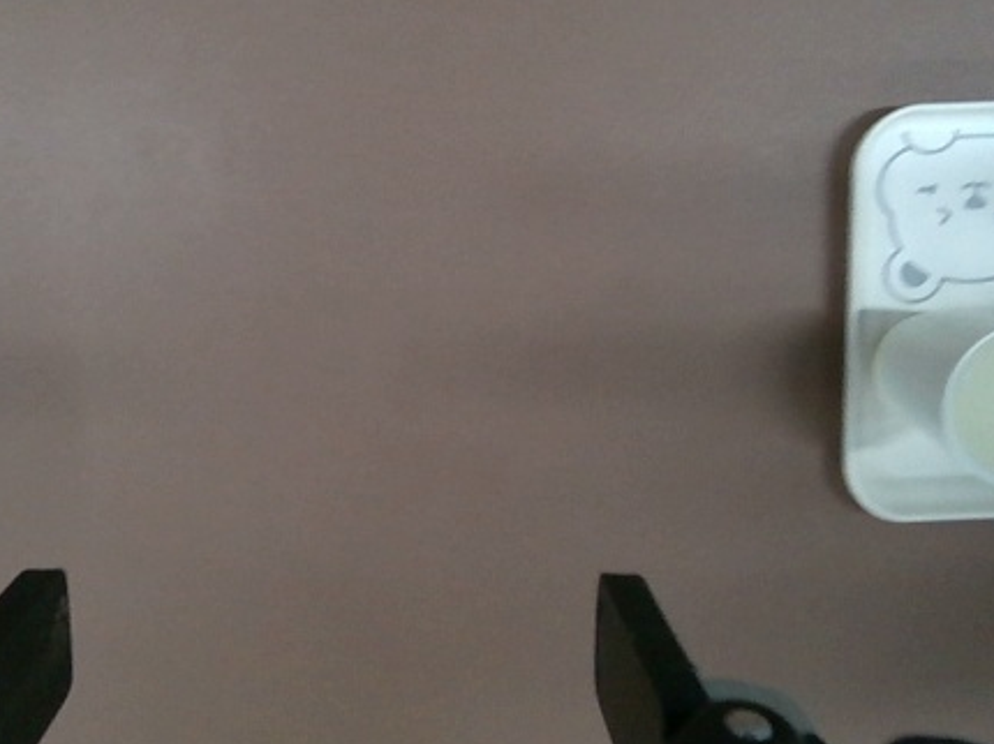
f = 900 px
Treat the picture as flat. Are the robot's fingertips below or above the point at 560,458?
below

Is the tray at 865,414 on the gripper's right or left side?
right

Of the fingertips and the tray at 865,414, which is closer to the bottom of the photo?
the fingertips

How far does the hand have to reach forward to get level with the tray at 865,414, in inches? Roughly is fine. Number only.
12

